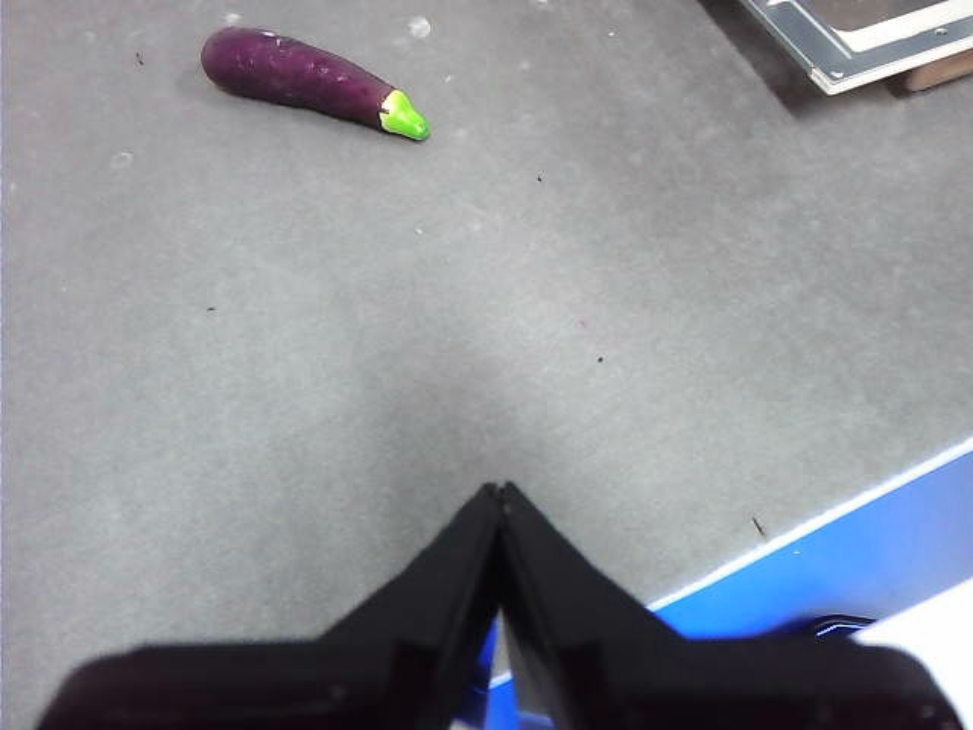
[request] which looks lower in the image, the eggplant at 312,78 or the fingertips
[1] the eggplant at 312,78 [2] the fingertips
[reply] 2
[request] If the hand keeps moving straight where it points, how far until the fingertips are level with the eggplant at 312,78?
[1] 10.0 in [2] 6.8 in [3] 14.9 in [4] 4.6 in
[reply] 3
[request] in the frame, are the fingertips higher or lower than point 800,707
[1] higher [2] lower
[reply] 1
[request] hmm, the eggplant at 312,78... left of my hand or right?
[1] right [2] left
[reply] 2
